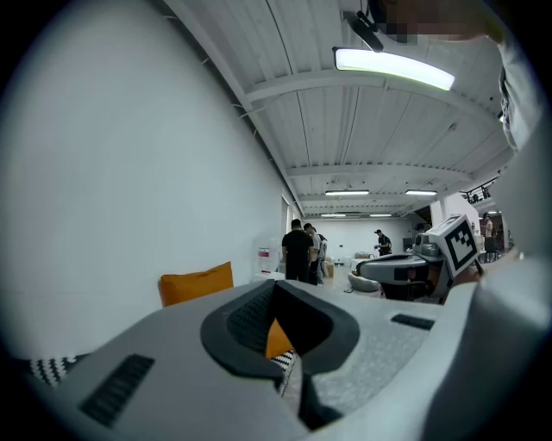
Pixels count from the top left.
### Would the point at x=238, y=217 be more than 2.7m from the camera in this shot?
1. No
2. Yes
1

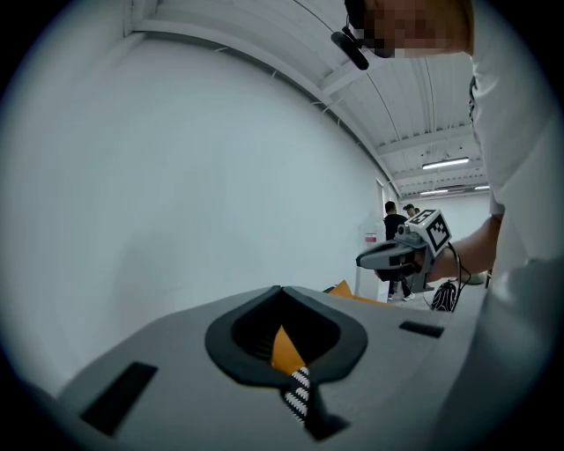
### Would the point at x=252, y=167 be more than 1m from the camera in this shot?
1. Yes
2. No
2

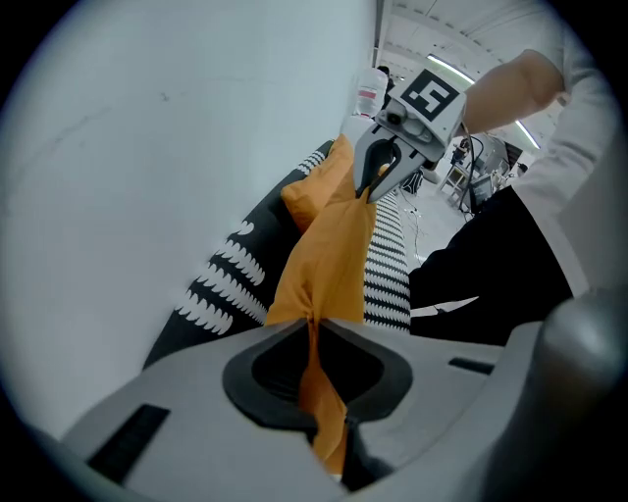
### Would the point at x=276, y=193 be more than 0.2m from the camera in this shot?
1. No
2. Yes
2

